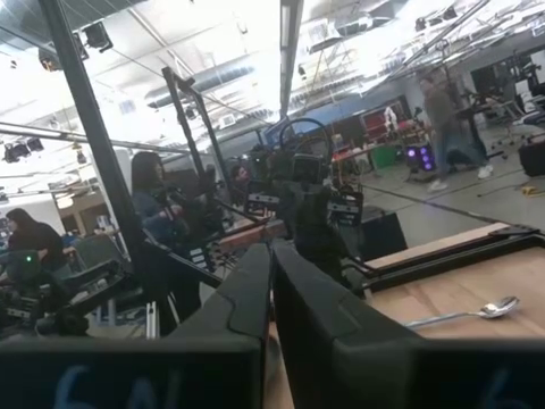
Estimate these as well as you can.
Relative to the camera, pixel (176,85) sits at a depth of 2.32 m.
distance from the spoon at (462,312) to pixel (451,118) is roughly 5.61 m
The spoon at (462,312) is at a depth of 0.56 m.
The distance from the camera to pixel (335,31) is 5.36 m.
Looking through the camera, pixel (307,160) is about 0.61 m away.
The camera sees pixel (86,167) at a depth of 4.96 m.
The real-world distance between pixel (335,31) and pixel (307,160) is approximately 5.39 m.
